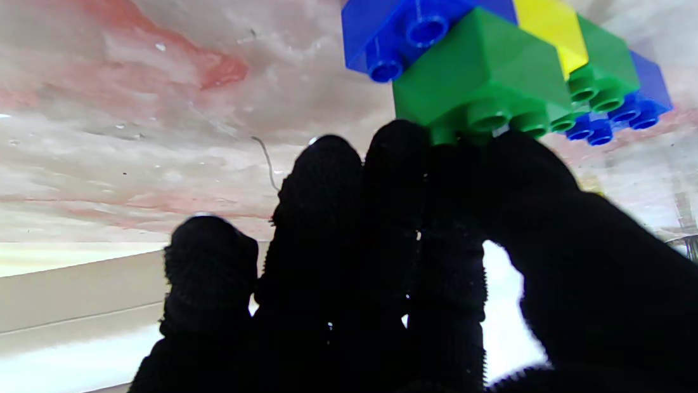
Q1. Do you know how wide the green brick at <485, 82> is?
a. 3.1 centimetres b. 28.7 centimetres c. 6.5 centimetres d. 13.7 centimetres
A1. a. 3.1 centimetres

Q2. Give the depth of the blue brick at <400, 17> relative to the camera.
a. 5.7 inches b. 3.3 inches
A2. b. 3.3 inches

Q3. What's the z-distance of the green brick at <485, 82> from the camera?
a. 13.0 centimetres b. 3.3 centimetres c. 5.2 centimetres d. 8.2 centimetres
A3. d. 8.2 centimetres

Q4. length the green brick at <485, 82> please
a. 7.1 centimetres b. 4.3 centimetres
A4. b. 4.3 centimetres

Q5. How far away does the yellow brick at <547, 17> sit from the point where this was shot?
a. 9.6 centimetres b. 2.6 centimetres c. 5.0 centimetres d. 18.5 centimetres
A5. a. 9.6 centimetres

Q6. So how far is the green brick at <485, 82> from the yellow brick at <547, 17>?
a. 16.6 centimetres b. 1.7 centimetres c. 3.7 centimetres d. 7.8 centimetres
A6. c. 3.7 centimetres

